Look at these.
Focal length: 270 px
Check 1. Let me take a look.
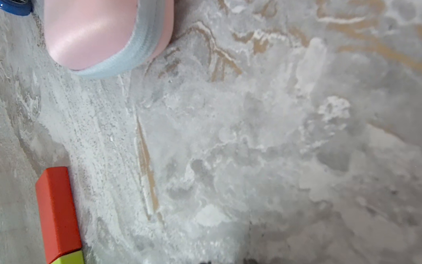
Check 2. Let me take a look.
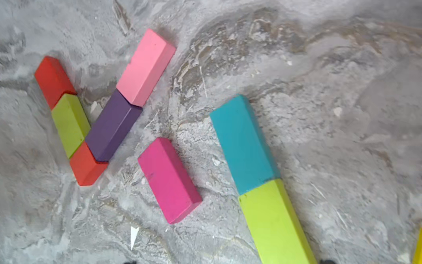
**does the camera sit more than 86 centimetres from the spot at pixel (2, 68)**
Nope

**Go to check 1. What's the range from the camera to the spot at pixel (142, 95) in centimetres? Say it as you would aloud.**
Fifteen centimetres

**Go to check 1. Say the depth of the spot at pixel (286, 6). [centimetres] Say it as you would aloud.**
Nine centimetres

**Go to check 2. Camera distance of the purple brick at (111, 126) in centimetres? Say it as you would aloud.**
Twenty-five centimetres

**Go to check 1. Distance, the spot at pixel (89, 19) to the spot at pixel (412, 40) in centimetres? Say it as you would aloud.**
Eleven centimetres

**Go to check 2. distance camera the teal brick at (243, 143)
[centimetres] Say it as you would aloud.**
Eighteen centimetres

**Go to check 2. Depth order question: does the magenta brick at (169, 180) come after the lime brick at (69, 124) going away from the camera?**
Nope

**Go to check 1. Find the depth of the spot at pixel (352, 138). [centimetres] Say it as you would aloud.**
Eight centimetres

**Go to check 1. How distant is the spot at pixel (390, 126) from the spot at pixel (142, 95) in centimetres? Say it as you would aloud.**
Twelve centimetres

